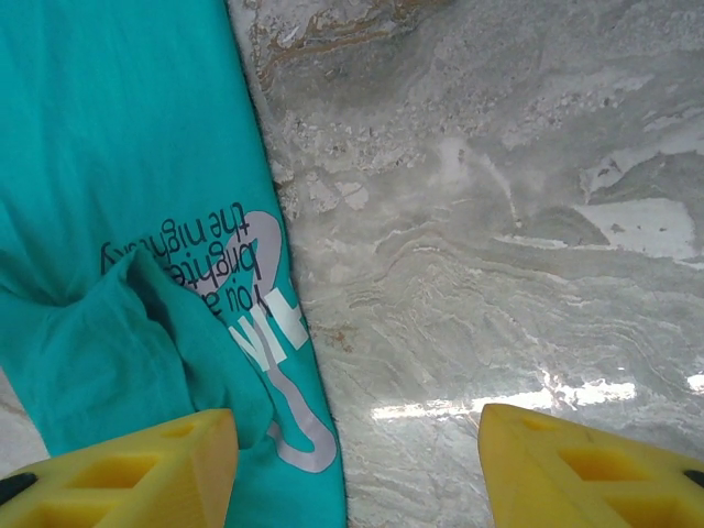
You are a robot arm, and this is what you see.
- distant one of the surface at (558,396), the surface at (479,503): the surface at (479,503)
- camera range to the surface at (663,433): 0.154 m
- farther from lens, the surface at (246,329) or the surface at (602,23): the surface at (246,329)
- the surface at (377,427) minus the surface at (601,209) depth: 0.065 m
